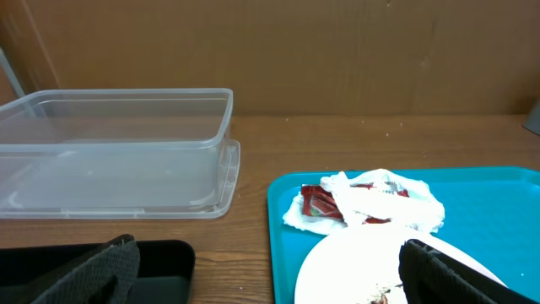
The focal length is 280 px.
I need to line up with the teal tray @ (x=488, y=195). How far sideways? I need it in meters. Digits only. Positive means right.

0.300

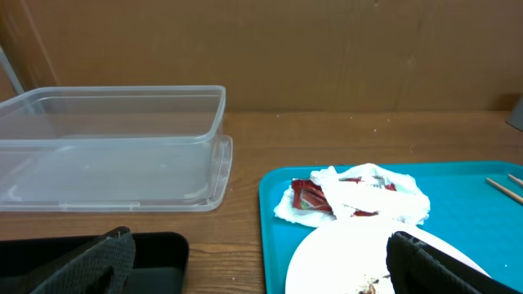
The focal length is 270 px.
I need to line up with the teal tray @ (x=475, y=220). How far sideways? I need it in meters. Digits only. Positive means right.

0.261

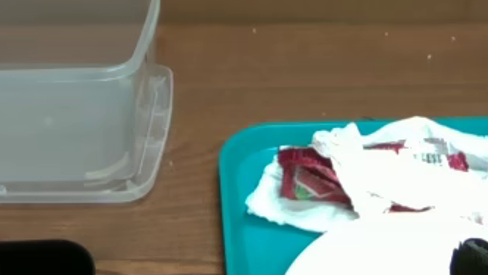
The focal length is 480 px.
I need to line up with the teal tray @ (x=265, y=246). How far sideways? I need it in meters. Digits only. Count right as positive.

0.025

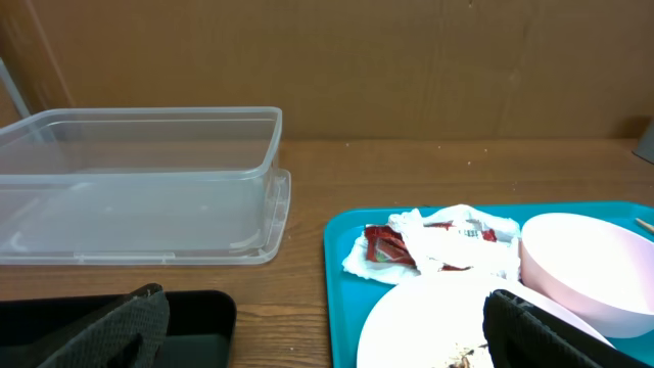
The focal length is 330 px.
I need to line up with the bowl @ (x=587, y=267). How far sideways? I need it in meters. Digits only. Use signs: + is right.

0.252

